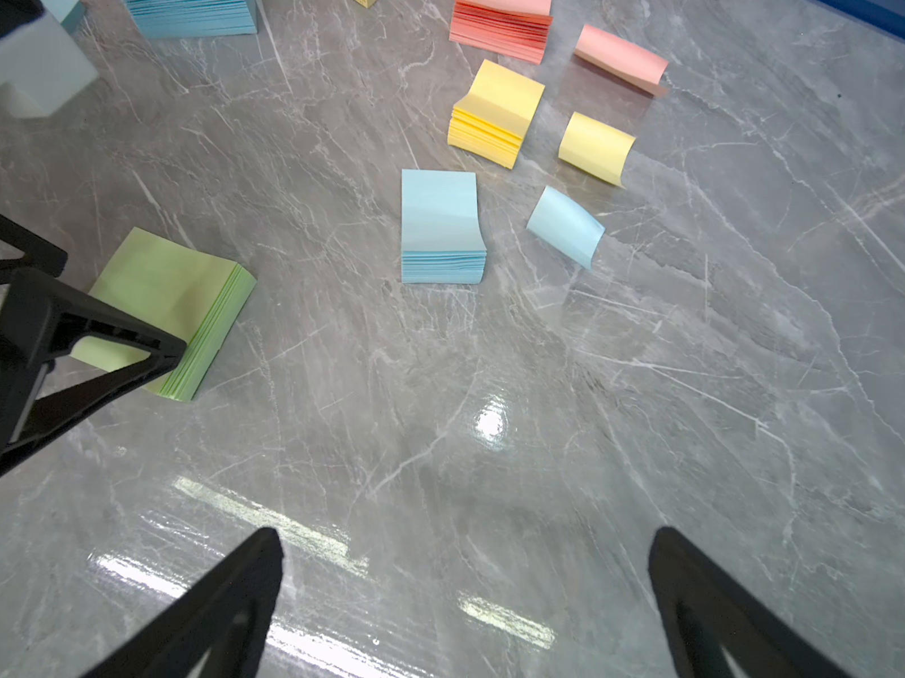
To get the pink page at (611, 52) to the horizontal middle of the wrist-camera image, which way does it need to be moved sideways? left
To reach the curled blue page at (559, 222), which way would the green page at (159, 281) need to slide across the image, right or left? right
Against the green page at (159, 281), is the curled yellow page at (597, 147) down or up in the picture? up
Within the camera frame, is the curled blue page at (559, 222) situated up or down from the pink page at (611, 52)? down
